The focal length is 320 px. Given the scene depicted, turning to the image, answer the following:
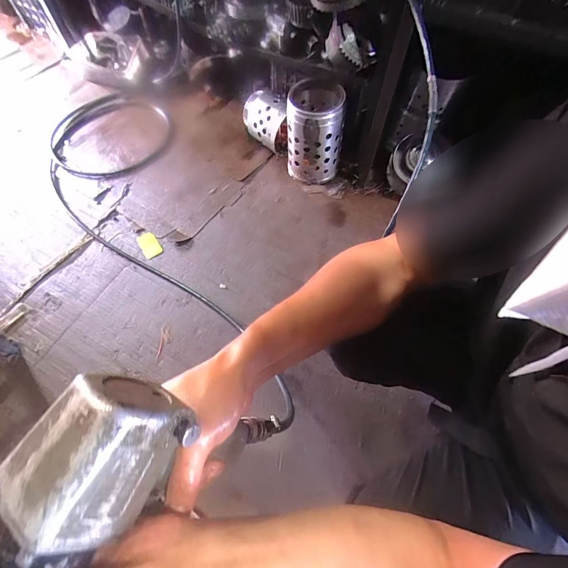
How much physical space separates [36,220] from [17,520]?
1117mm

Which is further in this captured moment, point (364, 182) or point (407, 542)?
point (364, 182)

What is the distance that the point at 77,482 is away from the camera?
0.162 metres

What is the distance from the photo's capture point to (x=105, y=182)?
42.01 inches

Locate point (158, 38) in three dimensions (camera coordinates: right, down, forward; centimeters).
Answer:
(-48.2, -94.4, 123.2)

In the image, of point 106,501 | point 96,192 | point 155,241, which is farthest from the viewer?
point 96,192

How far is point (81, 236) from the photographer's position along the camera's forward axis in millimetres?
971

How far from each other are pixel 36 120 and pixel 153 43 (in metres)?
0.657

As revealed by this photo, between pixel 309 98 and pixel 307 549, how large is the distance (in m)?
0.984

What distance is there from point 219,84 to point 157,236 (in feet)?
1.880

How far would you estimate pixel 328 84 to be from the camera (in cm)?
85.9

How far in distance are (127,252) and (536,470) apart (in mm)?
984

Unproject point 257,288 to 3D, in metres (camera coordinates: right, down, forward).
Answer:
(-0.073, 0.011, 0.887)

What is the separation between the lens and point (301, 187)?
39.73 inches

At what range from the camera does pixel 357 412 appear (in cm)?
74.8

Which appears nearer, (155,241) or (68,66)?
(155,241)

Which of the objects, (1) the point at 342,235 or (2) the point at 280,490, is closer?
(2) the point at 280,490

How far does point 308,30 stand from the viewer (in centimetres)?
77.5

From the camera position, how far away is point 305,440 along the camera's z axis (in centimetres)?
72.5

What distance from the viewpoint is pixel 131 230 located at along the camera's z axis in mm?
976

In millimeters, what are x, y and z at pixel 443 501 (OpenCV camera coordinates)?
(188, 258, 380)

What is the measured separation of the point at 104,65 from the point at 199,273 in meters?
1.018

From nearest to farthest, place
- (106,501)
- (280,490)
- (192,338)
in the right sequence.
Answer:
1. (106,501)
2. (280,490)
3. (192,338)
